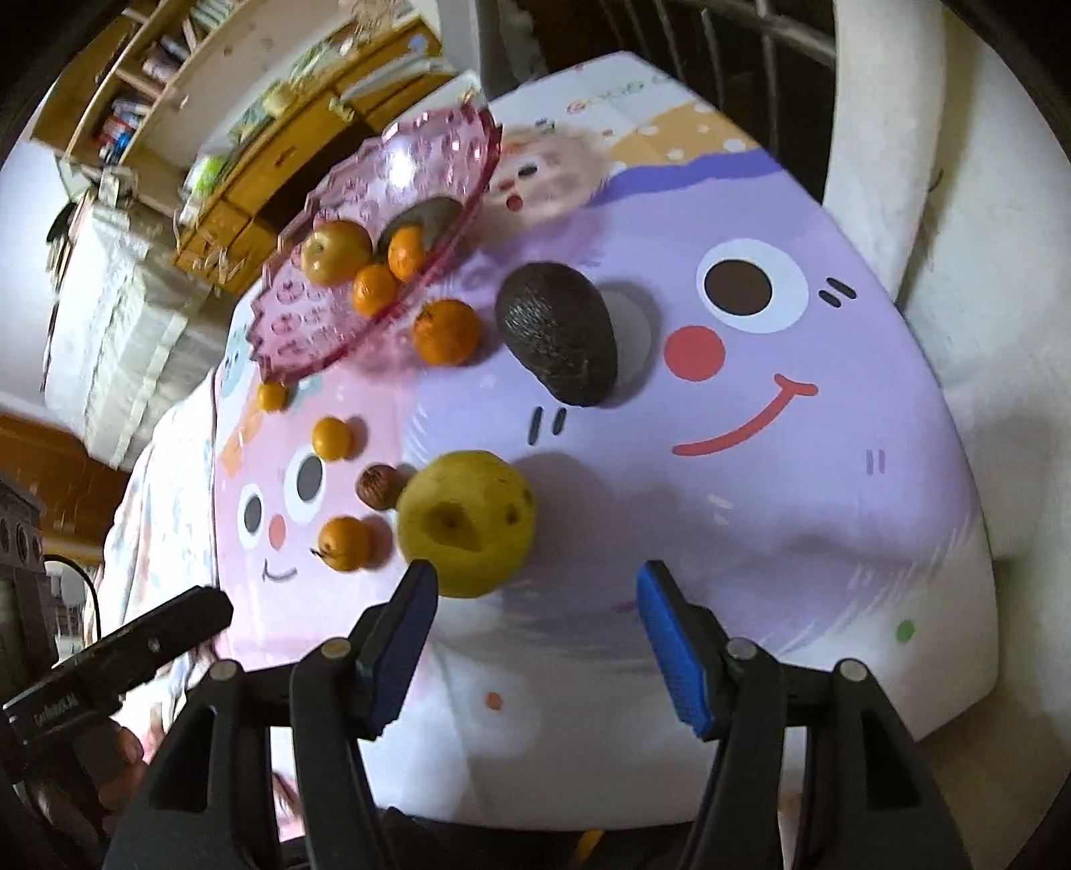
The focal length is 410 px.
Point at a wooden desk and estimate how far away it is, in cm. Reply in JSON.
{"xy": [268, 166], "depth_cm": 77.9}
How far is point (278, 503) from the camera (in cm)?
32.8
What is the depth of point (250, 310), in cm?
45.6
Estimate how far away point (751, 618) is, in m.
0.166
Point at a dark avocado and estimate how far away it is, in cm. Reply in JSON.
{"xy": [557, 332], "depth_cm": 18.5}
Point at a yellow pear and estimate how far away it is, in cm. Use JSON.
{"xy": [467, 522], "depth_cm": 17.8}
